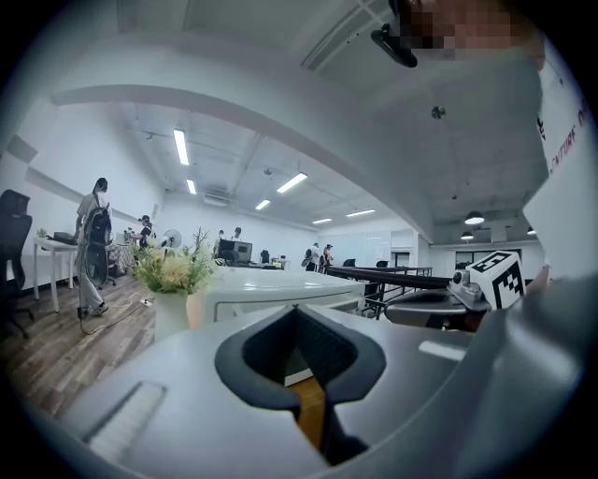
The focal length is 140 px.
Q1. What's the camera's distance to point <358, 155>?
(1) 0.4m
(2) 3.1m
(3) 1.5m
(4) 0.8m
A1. (3)

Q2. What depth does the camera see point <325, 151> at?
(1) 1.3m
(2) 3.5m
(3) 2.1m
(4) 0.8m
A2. (1)

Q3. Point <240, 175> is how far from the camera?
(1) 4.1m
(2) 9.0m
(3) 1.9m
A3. (1)

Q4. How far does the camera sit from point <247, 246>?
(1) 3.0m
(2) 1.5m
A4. (1)

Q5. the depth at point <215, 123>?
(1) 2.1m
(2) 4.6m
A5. (1)

